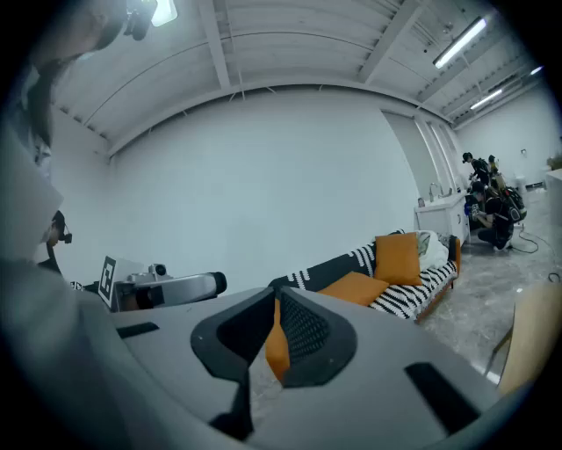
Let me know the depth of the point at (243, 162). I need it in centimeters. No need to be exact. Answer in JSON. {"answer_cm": 119}
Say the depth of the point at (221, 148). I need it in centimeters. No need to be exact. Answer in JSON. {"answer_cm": 118}
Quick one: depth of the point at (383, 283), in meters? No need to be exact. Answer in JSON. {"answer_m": 0.74}
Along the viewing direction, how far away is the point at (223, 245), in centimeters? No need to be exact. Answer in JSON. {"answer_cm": 112}
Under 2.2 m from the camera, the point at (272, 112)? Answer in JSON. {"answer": true}
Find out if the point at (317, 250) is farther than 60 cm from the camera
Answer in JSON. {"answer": true}
